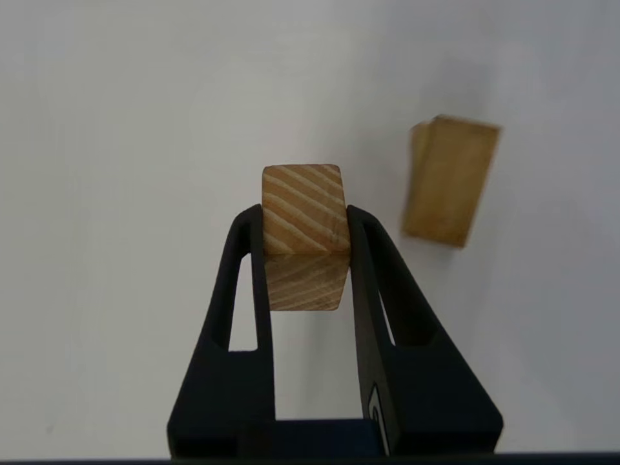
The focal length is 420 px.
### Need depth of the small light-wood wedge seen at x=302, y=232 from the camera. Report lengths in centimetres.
11.7 cm, roughly.

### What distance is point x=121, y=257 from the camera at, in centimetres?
That's 26.3 cm.

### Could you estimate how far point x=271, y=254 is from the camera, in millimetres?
The camera is 114 mm from point x=271, y=254.

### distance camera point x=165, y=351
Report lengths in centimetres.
I'd say 27.1 cm.

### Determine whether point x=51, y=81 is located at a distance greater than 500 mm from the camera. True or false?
False.

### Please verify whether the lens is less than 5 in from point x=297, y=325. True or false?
False.

